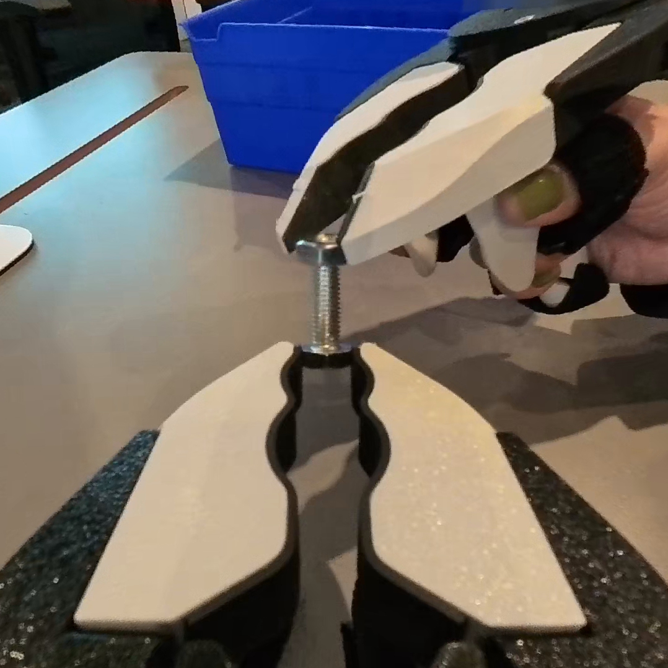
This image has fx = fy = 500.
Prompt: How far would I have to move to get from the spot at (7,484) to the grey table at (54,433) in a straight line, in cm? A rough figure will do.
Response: Roughly 3 centimetres.

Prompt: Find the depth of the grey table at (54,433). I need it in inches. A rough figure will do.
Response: Roughly 9 inches from the viewpoint.

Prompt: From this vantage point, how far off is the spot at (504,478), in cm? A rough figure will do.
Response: About 8 centimetres from the camera.

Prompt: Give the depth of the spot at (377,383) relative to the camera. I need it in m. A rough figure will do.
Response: Close to 0.11 metres.

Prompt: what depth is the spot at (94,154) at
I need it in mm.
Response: The camera is 481 millimetres from the spot at (94,154).

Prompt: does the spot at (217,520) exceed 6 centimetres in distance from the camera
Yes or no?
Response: Yes.

